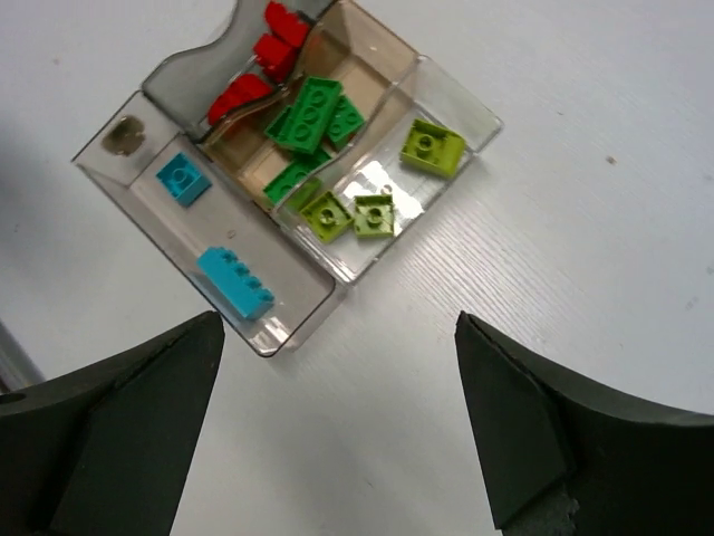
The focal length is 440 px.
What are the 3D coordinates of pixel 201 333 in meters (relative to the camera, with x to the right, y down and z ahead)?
(-0.046, 0.017, 0.129)

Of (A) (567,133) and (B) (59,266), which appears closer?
(A) (567,133)

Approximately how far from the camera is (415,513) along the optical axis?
34.1cm

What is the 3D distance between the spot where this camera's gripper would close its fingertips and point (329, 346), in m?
0.221

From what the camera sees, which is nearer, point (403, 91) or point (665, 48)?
point (403, 91)

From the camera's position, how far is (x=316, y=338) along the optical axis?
0.368m

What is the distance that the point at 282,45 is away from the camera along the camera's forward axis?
362 millimetres

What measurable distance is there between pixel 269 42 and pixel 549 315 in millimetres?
321

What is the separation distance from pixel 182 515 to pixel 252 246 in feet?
0.773

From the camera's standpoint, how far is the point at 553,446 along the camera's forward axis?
3.06 inches

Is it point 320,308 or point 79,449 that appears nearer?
point 79,449

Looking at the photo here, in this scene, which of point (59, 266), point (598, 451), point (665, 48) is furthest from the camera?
point (59, 266)

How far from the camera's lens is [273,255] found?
381 millimetres

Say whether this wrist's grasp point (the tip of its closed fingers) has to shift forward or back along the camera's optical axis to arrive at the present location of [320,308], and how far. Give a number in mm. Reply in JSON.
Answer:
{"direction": "forward", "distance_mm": 221}

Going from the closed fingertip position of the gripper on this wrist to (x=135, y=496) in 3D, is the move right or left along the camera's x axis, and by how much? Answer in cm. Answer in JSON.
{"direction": "left", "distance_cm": 4.1}

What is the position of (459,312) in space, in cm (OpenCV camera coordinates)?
(8.3, 3.0, 35.5)

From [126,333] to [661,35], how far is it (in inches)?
20.68

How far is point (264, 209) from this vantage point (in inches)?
12.60

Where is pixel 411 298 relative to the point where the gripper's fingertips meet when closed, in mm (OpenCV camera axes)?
(51, 3, 212)

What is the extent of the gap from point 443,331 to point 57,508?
0.309 m

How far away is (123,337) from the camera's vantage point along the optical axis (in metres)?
0.391

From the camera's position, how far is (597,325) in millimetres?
340

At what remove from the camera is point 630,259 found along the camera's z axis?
0.342 metres

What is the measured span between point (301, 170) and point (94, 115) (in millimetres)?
227

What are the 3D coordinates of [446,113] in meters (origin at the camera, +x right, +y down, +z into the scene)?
(0.075, -0.135, 0.364)

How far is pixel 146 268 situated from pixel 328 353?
18.5cm

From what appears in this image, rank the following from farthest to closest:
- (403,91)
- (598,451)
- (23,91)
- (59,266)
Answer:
(23,91), (59,266), (403,91), (598,451)
